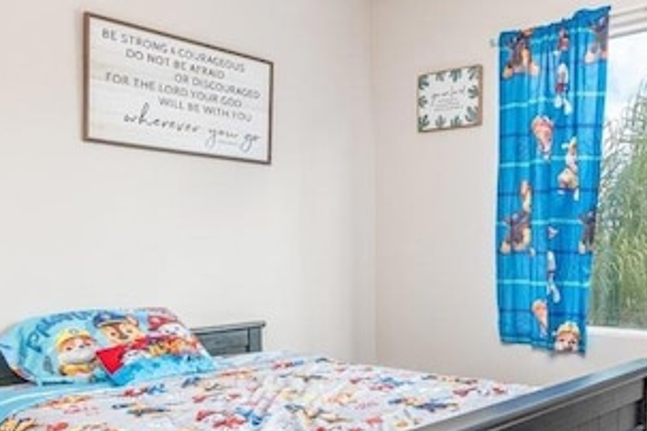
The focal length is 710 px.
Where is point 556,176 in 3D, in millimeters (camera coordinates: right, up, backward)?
(1073, 183, -3157)

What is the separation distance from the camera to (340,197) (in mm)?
3979

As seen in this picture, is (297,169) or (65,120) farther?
(297,169)

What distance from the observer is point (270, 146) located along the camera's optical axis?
362 centimetres

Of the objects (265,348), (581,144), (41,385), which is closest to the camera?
(41,385)

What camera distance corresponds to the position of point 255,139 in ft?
11.6

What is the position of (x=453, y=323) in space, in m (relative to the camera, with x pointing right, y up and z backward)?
(0.69, -0.56, -3.66)

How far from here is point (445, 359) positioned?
12.1 feet

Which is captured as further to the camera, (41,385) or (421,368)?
(421,368)

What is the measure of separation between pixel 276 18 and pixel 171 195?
1.10 meters

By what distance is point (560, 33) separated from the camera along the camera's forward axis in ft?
10.4

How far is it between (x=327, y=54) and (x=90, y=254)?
5.54 feet

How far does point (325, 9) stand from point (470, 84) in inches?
36.9

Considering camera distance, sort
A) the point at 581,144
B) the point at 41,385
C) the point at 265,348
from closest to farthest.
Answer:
the point at 41,385
the point at 581,144
the point at 265,348

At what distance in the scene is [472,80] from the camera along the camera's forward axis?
11.7 ft

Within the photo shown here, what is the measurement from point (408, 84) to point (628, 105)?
4.11ft

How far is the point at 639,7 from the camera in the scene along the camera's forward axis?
2.93m

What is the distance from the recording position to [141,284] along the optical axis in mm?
3162

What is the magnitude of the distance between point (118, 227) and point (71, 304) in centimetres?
36

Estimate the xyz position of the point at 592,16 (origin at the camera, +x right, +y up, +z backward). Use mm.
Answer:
(1216, 904, -3063)

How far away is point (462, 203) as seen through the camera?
3625 mm

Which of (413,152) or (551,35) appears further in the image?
(413,152)

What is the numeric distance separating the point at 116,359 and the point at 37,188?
75 cm
